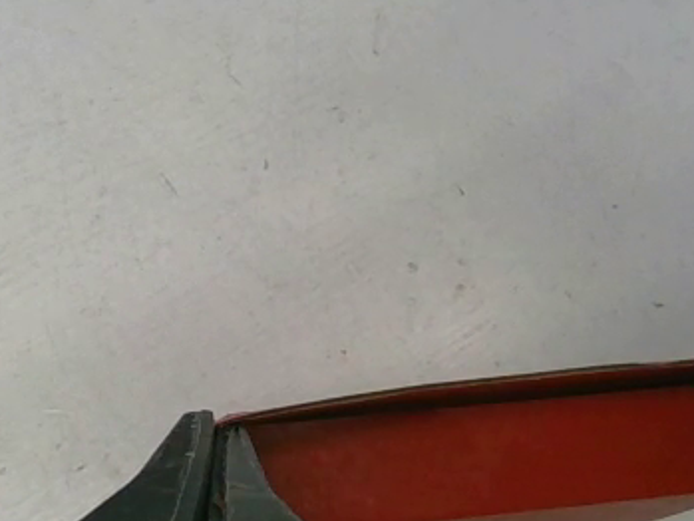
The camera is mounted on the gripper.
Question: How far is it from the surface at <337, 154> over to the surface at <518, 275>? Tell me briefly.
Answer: The distance is about 7.6 cm.

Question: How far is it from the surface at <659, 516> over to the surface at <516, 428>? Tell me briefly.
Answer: The distance is about 6.2 cm.

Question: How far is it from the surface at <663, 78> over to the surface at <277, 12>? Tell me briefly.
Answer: The distance is about 15.4 cm.

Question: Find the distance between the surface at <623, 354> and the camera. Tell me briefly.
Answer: Roughly 27.3 cm.

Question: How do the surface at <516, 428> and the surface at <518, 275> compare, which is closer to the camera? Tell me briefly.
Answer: The surface at <516, 428> is the nearer one.

